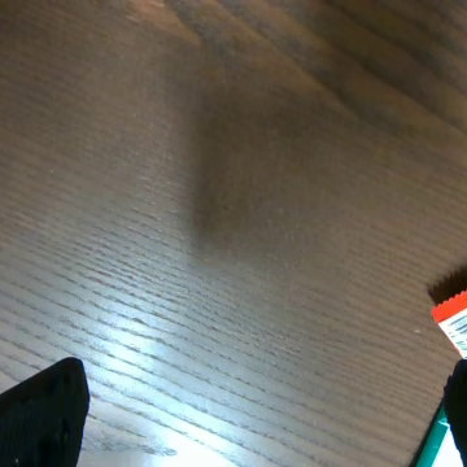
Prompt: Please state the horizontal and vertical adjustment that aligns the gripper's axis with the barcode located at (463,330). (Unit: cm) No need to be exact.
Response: Right by 9 cm / down by 5 cm.

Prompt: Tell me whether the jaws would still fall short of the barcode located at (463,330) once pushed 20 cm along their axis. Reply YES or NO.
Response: NO.

